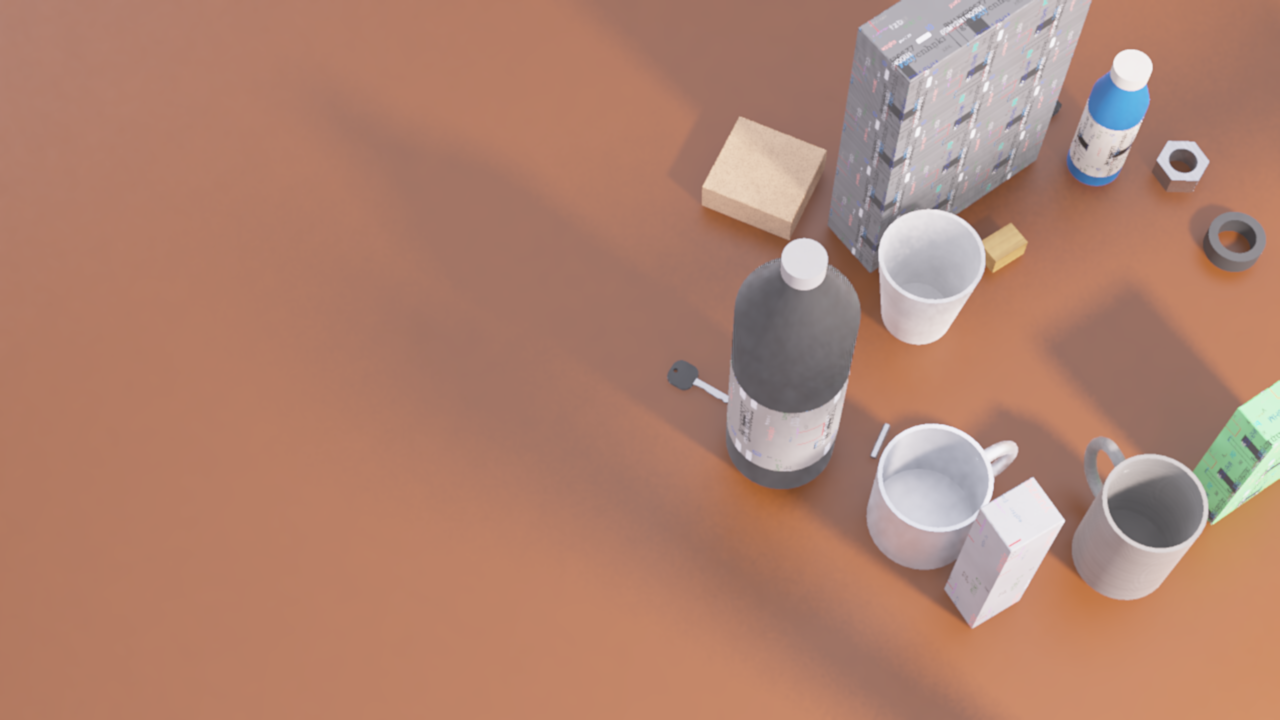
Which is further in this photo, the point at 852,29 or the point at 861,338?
the point at 852,29

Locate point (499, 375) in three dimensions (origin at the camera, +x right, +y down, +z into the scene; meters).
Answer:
(-0.116, 0.013, 1.506)

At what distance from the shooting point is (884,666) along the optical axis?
1.397 meters

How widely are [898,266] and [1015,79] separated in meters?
0.187

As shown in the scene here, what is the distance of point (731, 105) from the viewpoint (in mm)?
1612

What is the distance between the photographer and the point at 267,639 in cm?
141.5

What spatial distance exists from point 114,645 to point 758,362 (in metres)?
0.560

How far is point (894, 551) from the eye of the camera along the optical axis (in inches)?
55.71

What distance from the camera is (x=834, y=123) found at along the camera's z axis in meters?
1.603

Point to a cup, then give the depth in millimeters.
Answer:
(927,270), 1513 millimeters

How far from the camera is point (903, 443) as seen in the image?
1.397 m

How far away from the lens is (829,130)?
1600mm

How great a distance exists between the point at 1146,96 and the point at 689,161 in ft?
1.269

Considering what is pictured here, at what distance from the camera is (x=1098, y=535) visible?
53.31 inches

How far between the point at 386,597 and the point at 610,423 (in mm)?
228

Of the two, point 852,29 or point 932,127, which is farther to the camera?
point 852,29

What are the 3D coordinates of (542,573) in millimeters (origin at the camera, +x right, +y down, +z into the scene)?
(-77, 168, 1433)

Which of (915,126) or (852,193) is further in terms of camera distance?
(852,193)

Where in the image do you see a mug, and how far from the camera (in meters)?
(1144, 514), 1.435 meters
